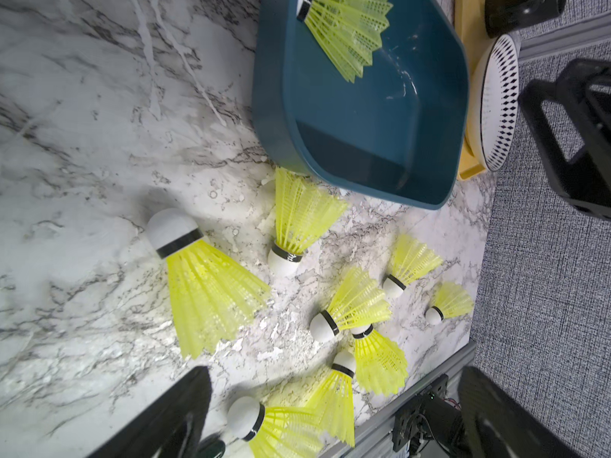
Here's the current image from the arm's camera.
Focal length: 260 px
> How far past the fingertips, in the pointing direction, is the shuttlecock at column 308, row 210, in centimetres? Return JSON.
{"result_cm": 10.7}
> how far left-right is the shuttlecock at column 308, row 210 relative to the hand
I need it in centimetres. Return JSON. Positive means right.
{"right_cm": -1.5}
